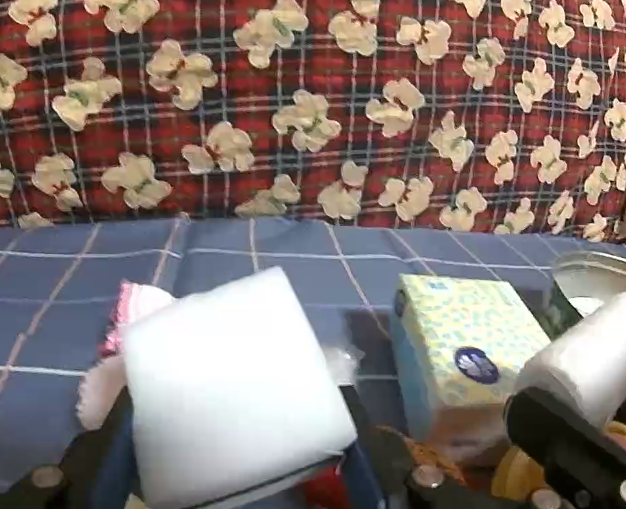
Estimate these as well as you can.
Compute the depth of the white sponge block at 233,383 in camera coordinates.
98 mm

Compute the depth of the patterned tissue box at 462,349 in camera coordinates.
207 mm

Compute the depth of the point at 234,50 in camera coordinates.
390 mm

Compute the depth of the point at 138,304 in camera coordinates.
207 mm

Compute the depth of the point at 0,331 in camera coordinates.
241 mm

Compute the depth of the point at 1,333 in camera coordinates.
240 mm

